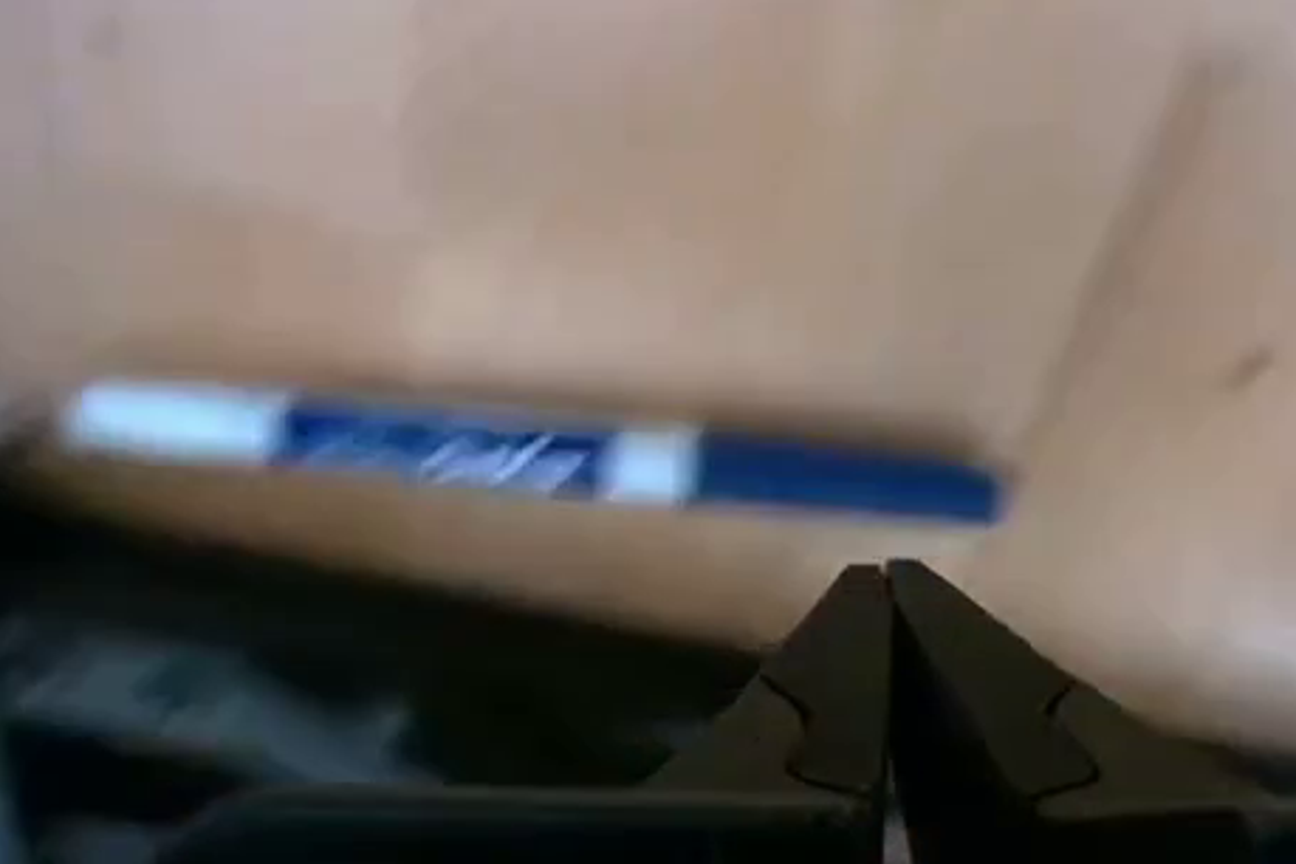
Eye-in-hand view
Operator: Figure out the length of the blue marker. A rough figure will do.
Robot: About 13 centimeters.
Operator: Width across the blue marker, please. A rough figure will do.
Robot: About 1 centimeter.
